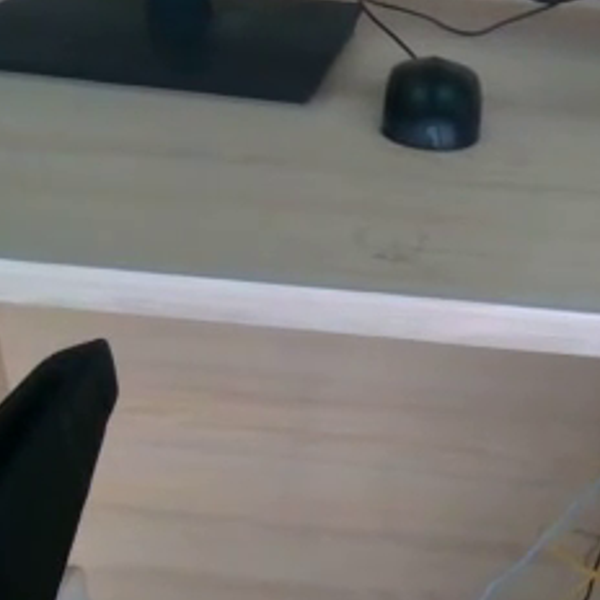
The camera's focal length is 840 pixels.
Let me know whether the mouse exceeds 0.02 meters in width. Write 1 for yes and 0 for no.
1
